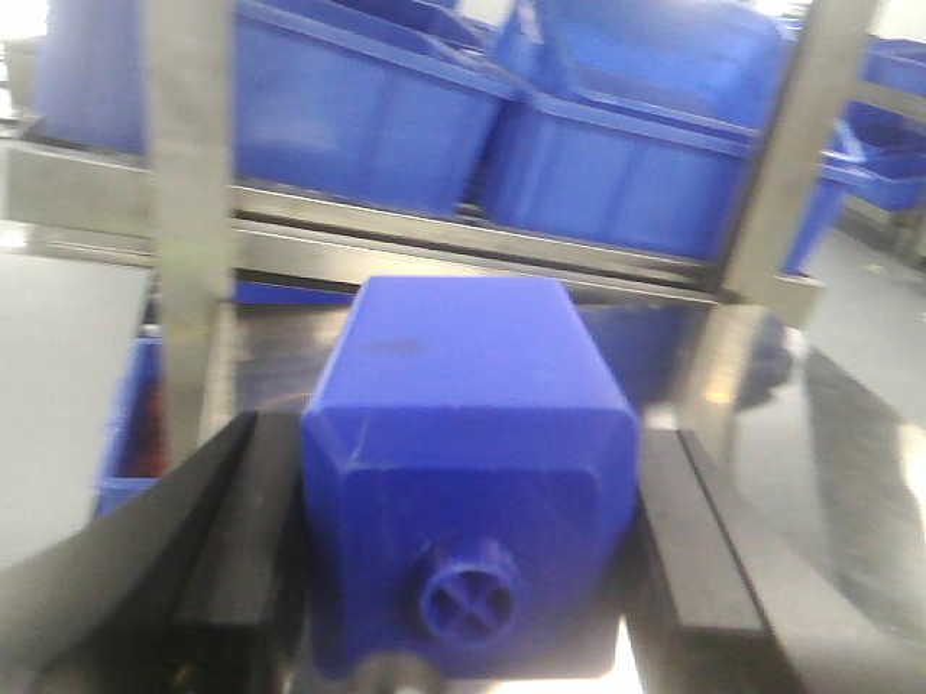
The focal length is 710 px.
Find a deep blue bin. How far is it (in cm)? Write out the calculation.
Position in the image: (470, 425)
Opposite edges: (306, 477), (635, 477)
Size in the image = 635 − 306 = 329 px
True size ≈ 4.1 cm
Depth = focal length × true size ÷ size in the image = 710 × 4.1 ÷ 329 = 8.8 cm
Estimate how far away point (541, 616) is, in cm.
9.5
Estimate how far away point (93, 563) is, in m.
0.073
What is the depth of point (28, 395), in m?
1.606
